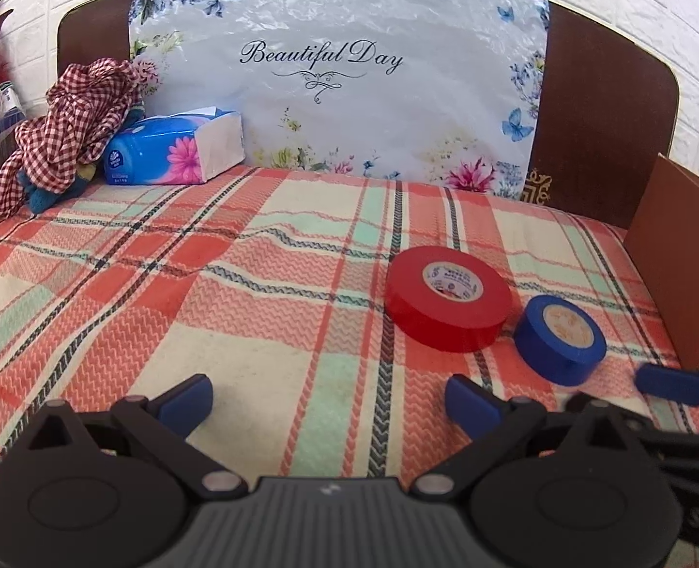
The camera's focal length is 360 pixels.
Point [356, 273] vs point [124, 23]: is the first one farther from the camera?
no
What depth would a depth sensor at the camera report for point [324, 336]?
17.2 cm
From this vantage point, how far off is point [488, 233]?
28.0 cm
